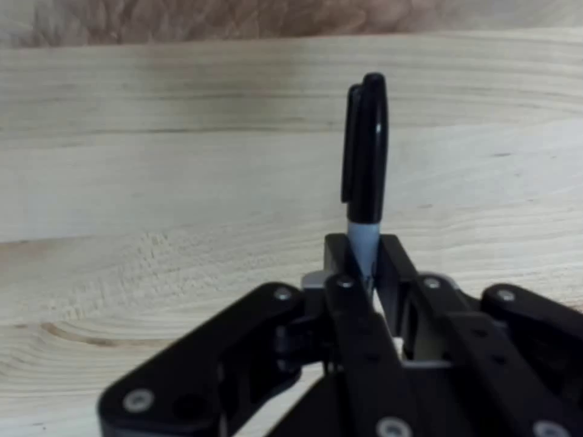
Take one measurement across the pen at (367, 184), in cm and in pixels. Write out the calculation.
Actual size ≈ 1.5 cm
Endpoints: (341, 183), (384, 186)
Size in pixels = √((384 - 341)² + (186 - 183)²) = 43 px
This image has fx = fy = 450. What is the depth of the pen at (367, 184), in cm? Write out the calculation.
Distance = focal length · actual size / size in pixels = 450 · 1.5 / 43 = 15.7 cm
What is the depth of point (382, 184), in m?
0.155
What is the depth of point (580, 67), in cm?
21.5
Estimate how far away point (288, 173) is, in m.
0.215
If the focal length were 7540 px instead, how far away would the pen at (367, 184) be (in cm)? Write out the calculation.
Distance = focal length · actual size / size in pixels = 7540 · 1.5 / 43 = 263.0 cm
